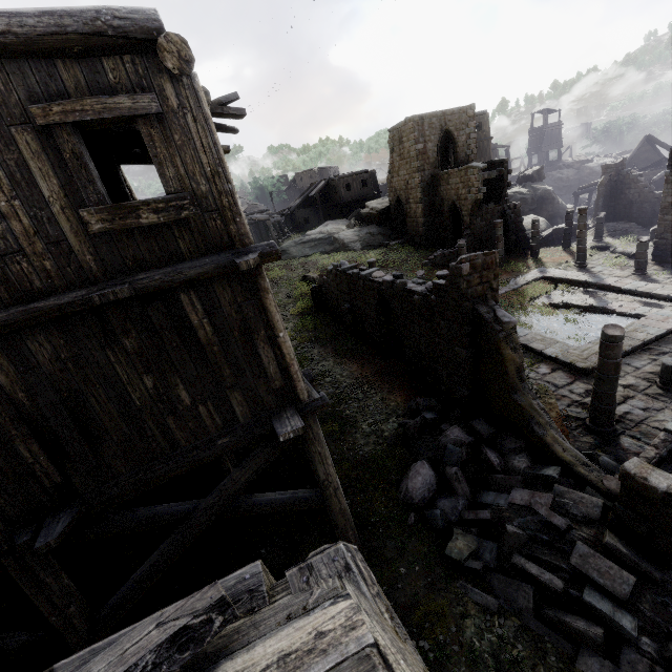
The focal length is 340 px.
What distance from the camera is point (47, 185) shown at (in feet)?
13.2

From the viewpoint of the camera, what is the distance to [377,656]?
1311 millimetres

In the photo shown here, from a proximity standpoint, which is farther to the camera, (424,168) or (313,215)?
(313,215)

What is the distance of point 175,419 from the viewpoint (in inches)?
208

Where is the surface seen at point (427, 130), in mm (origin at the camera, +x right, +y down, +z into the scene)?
(7541, -16849, 27578)

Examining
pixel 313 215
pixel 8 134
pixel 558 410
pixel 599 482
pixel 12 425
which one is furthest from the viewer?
pixel 313 215

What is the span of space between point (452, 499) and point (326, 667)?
810 centimetres

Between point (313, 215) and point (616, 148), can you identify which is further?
point (616, 148)

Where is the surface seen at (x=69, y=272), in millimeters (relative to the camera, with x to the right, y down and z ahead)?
(-3413, -815, 4309)

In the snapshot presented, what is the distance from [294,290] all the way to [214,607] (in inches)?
1004

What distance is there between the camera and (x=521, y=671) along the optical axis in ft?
18.2

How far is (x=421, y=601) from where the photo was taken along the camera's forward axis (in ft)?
22.0

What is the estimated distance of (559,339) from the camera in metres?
15.7

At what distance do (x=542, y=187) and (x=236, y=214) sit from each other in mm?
41743

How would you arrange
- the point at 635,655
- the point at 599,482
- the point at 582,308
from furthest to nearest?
1. the point at 582,308
2. the point at 599,482
3. the point at 635,655

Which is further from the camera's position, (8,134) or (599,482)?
(599,482)

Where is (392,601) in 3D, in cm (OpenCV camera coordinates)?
(114, 536, 679)

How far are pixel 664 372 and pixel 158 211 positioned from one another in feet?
49.3

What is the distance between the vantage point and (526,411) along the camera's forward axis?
28.8 feet

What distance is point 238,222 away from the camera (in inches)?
194

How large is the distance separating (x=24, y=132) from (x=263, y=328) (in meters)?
3.60

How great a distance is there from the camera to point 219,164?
463 cm

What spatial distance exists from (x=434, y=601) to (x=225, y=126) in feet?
36.8
